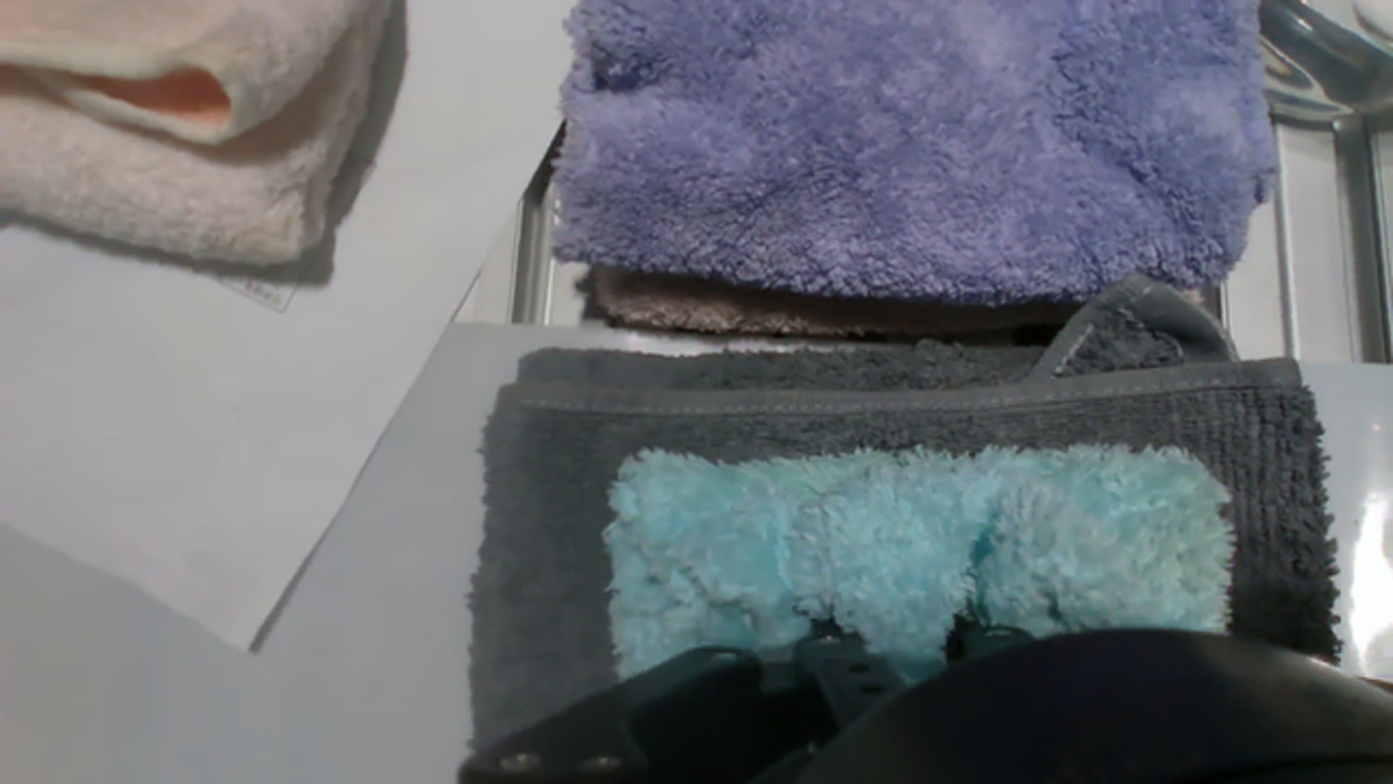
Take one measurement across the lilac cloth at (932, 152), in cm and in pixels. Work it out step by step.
Real size ~ 16.8 cm
Endpoints: (562, 152), (1274, 152)
Apparent size = 1274 - 562 = 712 px
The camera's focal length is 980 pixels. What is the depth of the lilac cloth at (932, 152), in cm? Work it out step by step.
Distance from the camera = focal length * real size / apparent size = 980 * 16.8 / 712 = 23.1 cm
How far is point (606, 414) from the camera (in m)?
0.23
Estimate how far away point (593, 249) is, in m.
0.24
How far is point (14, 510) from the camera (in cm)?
28.0
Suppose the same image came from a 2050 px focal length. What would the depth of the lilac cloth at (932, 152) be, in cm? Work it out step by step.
Distance from the camera = focal length * real size / apparent size = 2050 * 16.8 / 712 = 48.4 cm
